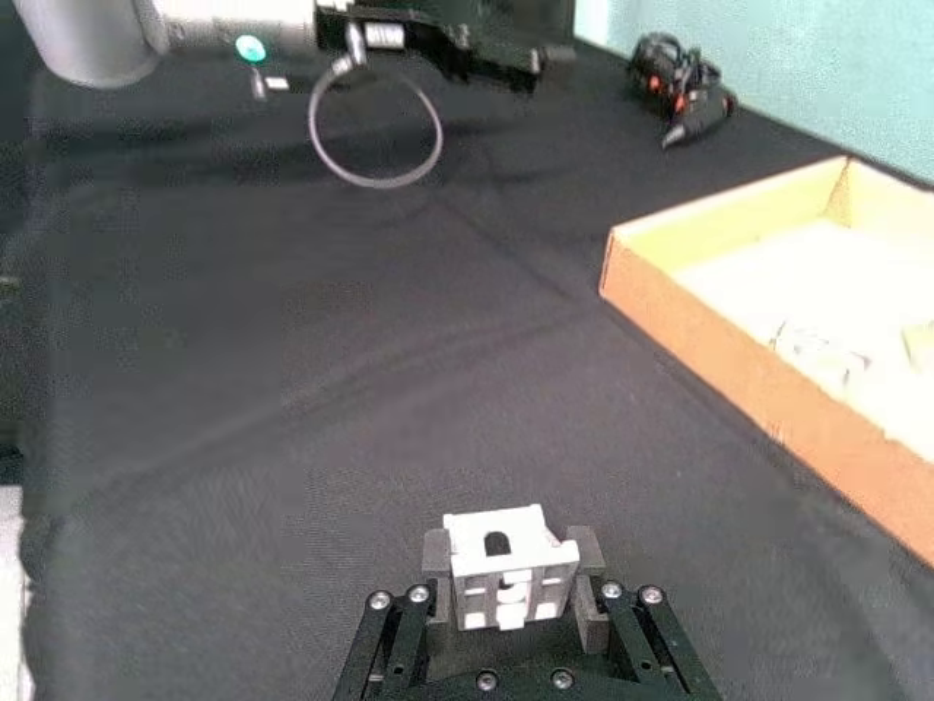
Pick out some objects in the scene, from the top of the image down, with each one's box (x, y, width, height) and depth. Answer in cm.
black orange device: [629, 32, 108, 116], 49.7 cm
cardboard box: [600, 158, 334, 406], 32.6 cm

